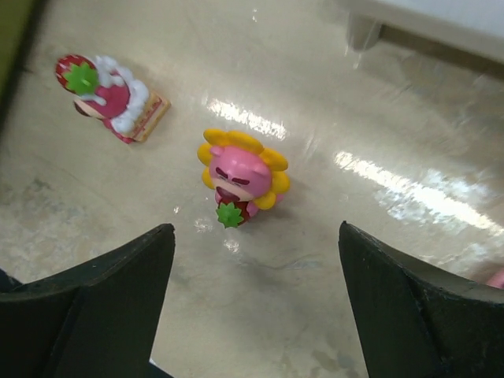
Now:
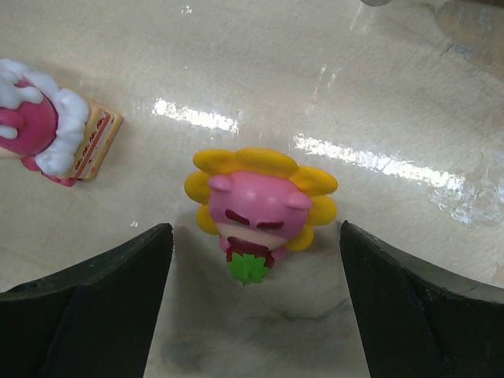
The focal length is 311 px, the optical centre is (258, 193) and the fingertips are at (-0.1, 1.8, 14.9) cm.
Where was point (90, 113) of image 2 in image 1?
[149, 97]
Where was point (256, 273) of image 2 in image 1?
[233, 219]
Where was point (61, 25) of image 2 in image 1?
[144, 37]
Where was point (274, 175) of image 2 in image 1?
[248, 151]
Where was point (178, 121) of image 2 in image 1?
[206, 112]
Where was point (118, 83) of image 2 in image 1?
[172, 80]
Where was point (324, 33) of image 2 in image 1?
[318, 65]
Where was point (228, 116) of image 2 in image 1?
[240, 114]
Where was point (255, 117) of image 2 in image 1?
[259, 117]
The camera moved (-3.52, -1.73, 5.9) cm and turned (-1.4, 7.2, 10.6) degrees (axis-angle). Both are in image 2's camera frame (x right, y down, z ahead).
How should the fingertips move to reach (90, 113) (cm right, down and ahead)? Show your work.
Match in image 1: (149, 97)
Lens distortion: small
Without the rotation = (149, 97) rotated by (1.4, -7.2, -10.6) degrees = (84, 110)
Parallax in x = 84 - 90 = -6 px, too small to triangulate
Estimated depth ≈ 13.4 cm
Right of the camera = (x - centre x) · depth / focal length = (90 - 258) · 13.4 / 311 = -7.2 cm
Down from the camera = (y - centre y) · depth / focal length = (113 - 193) · 13.4 / 311 = -3.4 cm
From the fingertips = (right, down, depth) - fingertips = (-7.2, -3.4, 13.4) - (-0.1, 1.8, 14.9) = (-7.1, -5.2, -1.5) cm
Between the fingers? no
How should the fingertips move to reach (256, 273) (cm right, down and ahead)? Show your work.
Match in image 1: (233, 219)
Lens distortion: small
Without the rotation = (233, 219) rotated by (1.4, -7.2, -10.6) degrees = (198, 220)
Parallax in x = 198 - 256 = -58 px
Pixels from centre = 198 - 258 = -60 px
Depth = (focal length · move right - pixels from centre · move ahead) / parallax = (311 · (-3.52) - (-60) · 5.9) / (-58) = (-1094.72 - (-354)) / (-58) = -740.72 / (-58) = 12.8 cm
Right of the camera = (x - centre x) · depth / focal length = (256 - 258) · 12.8 / 311 = -0.1 cm
Down from the camera = (y - centre y) · depth / focal length = (273 - 193) · 12.8 / 311 = 3.3 cm
From the fingertips = (right, down, depth) - fingertips = (-0.1, 3.3, 12.8) - (-0.1, 1.8, 14.9) = (0.0, 1.5, -2.1) cm
Between the fingers? maybe
